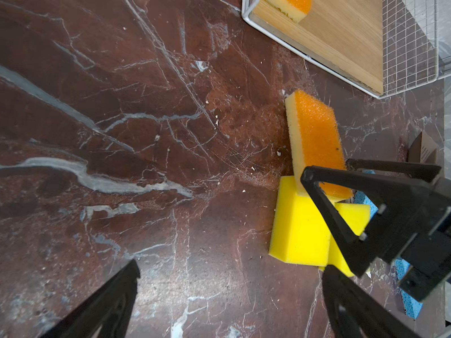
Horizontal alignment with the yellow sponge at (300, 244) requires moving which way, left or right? Right.
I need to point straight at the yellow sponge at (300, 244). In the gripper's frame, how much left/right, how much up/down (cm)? 7.9 centimetres to the right; 7.2 centimetres down.
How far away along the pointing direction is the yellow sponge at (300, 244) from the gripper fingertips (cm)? 8.5 centimetres.
